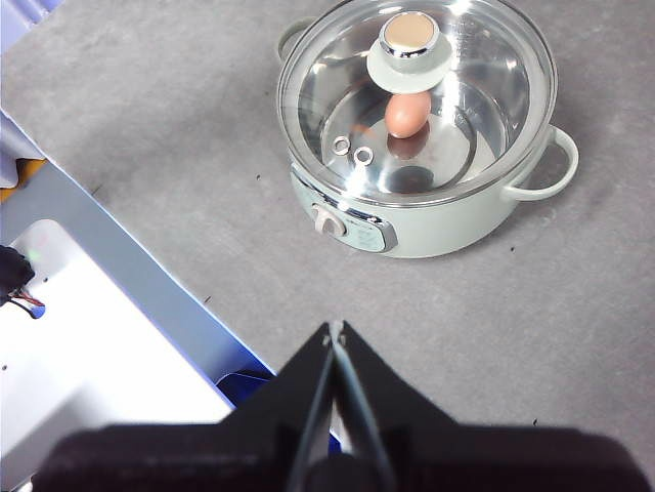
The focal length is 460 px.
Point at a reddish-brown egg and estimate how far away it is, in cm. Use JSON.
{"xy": [406, 114], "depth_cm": 45.5}
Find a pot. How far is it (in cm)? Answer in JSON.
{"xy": [441, 220], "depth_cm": 38.3}
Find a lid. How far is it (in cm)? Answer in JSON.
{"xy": [416, 45], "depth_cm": 34.7}
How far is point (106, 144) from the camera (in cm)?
60.6
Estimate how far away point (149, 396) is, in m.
0.49
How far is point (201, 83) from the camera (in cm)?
62.3
